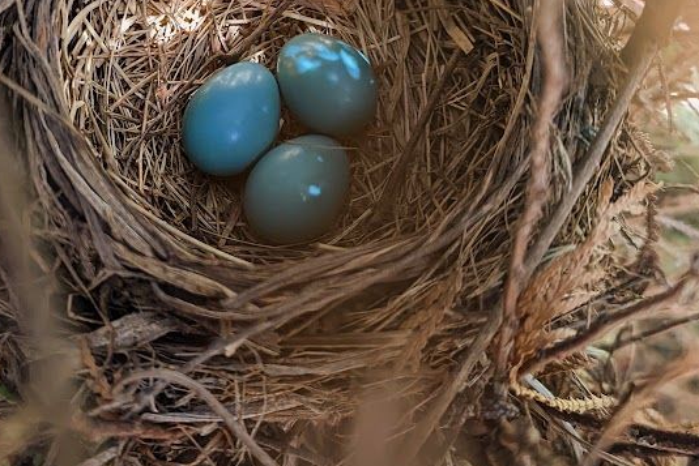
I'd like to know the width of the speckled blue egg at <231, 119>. 24 millimetres, roughly.
